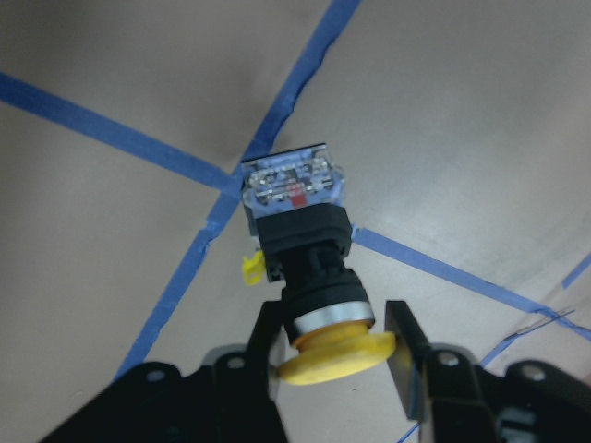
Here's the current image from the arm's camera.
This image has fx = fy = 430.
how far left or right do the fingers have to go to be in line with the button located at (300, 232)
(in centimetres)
1.2 to the left
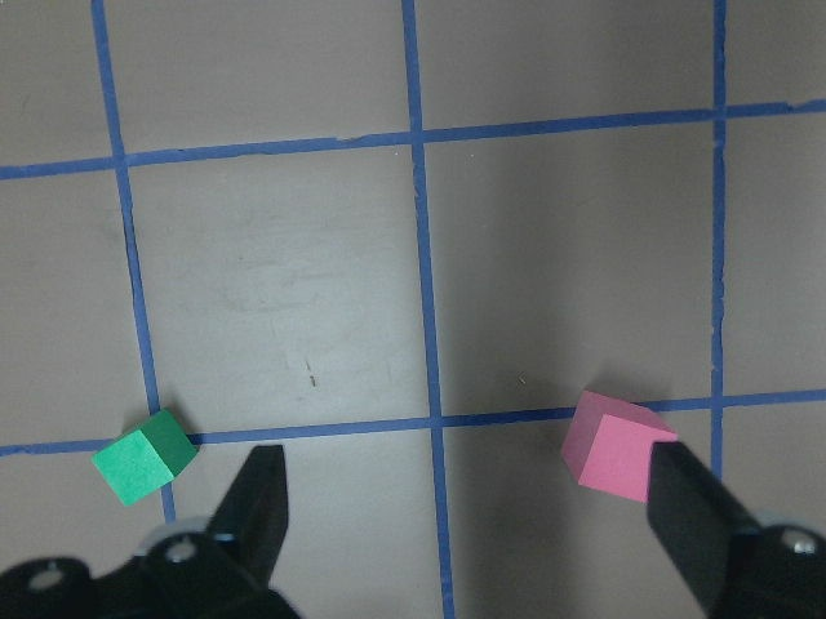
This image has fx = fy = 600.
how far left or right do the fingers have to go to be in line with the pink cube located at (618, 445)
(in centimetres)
12.8 to the right
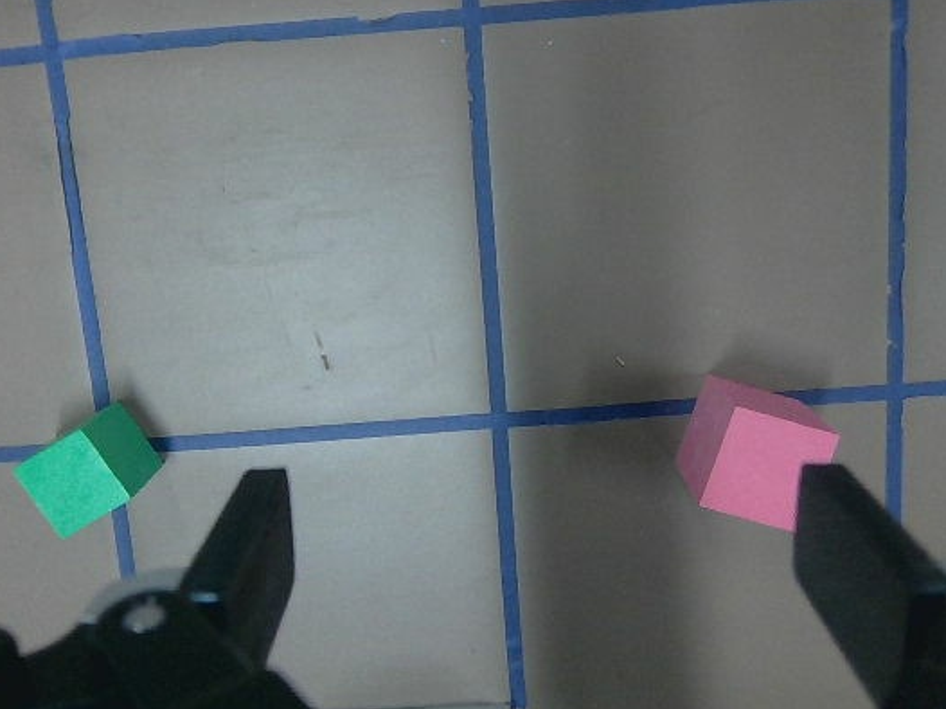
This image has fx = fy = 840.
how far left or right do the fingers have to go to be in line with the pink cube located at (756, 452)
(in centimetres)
12.8 to the right
